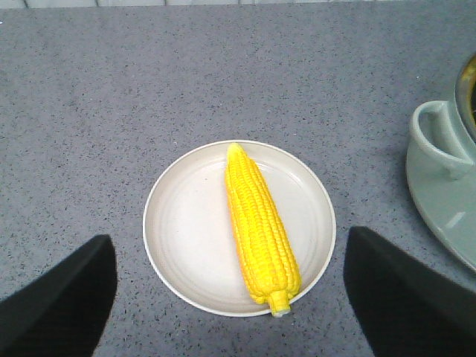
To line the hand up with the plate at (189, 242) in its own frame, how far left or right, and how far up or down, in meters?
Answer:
0.037 meters left; 0.144 meters down
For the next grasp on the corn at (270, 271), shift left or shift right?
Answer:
right
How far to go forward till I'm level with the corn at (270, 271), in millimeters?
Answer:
158 millimeters
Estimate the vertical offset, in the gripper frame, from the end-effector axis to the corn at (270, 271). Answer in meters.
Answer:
0.130 meters down
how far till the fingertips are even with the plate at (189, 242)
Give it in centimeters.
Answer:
22.4 centimeters
